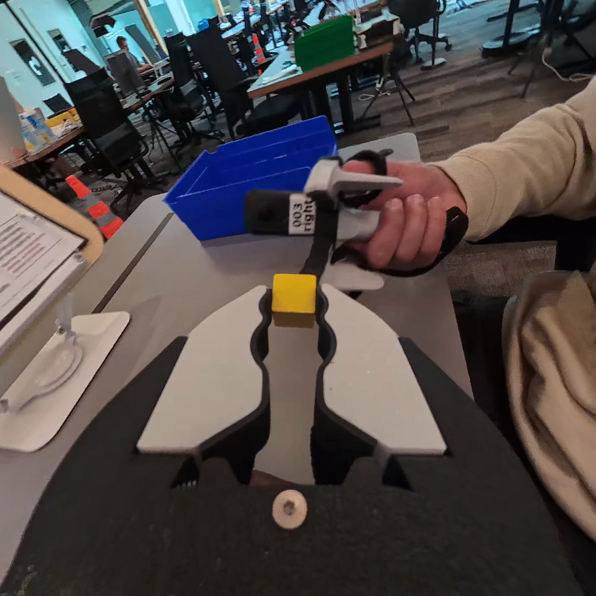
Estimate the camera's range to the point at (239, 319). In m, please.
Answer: About 0.102 meters.
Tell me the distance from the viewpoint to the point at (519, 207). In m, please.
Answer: The camera is 0.331 meters from the point at (519, 207).
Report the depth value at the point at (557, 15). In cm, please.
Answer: I'd say 241.9 centimeters.
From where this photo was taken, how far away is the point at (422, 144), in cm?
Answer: That's 214.5 centimeters.
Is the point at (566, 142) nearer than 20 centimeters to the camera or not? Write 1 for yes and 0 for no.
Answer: 0
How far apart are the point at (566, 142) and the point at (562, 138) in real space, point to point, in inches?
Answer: roughly 0.2 inches
